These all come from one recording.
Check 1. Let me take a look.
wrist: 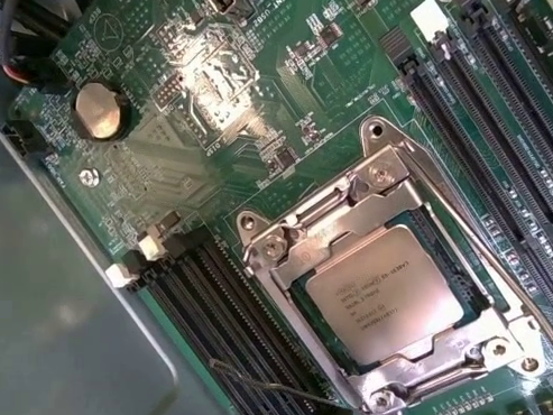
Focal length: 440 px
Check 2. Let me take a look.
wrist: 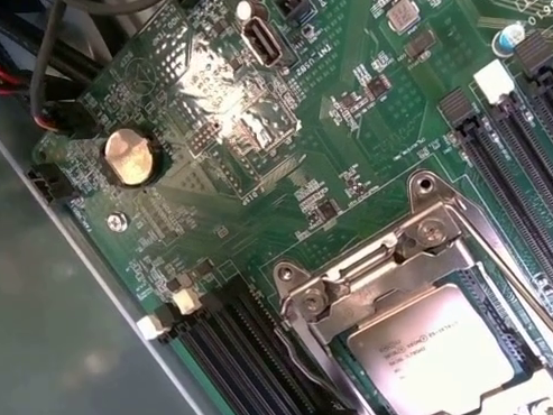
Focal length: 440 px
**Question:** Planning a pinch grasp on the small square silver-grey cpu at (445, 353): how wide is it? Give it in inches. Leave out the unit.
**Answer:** 1.7

